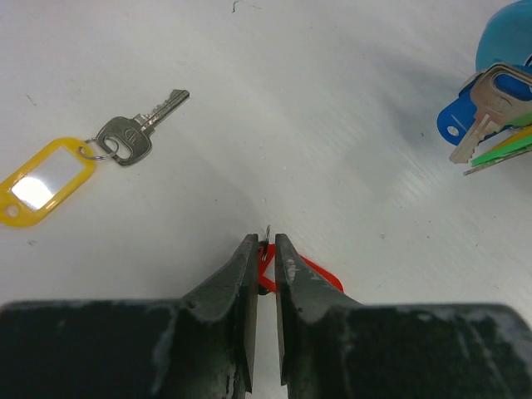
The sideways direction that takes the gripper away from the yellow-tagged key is right.
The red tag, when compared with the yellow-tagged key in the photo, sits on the right.
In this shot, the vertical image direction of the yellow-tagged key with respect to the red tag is up.
